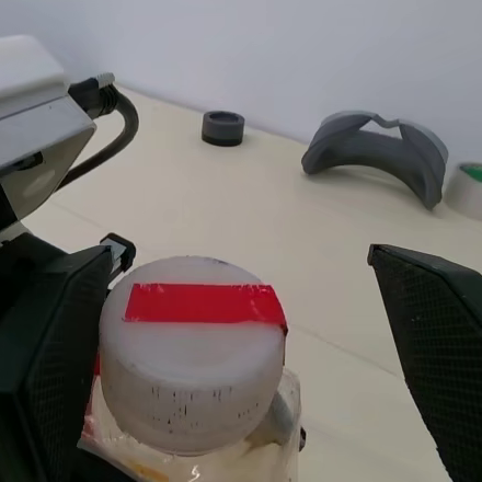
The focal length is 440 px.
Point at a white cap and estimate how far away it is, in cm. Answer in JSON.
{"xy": [190, 388], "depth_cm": 7.6}
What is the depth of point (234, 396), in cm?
7.8
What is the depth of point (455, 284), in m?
0.073
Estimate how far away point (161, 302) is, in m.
0.090
